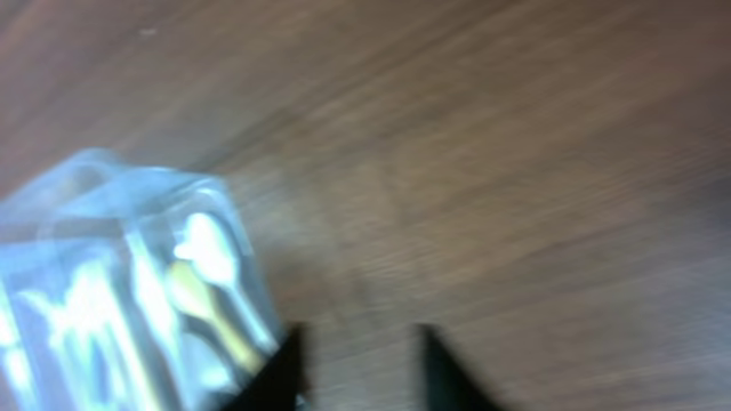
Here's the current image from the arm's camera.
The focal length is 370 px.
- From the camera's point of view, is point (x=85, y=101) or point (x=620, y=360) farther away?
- Point (x=85, y=101)
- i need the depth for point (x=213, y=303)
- 298 mm
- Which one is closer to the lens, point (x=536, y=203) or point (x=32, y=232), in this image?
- Point (x=536, y=203)
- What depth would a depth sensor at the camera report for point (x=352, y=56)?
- 254 mm
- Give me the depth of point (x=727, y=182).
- 195 mm
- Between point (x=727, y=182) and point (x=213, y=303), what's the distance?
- 343 mm
